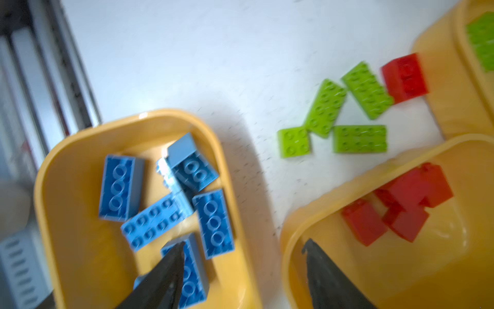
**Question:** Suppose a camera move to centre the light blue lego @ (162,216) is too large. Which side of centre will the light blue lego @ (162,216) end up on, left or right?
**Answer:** right

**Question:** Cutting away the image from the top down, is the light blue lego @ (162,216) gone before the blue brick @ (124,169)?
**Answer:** no

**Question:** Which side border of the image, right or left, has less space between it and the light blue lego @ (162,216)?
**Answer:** left

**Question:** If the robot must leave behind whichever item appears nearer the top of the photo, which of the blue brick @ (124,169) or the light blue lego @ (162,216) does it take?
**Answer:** the light blue lego

